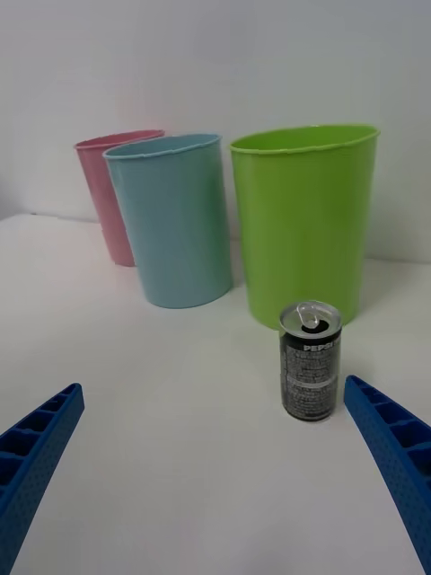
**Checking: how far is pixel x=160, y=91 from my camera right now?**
Roughly 64.9 cm from the viewpoint.

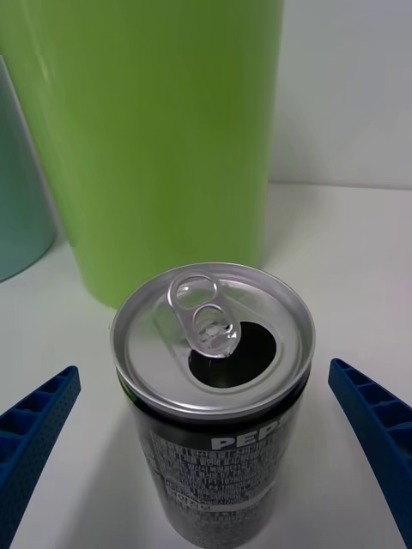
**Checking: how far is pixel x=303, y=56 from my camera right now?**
Roughly 32.0 cm from the viewpoint.

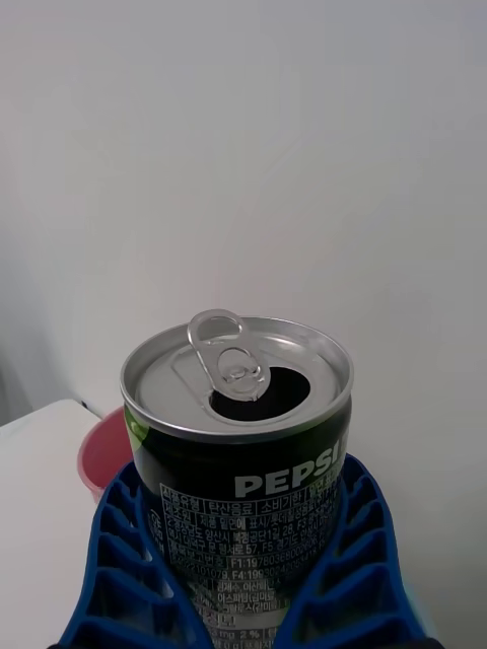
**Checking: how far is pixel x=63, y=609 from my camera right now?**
Roughly 43.9 cm from the viewpoint.

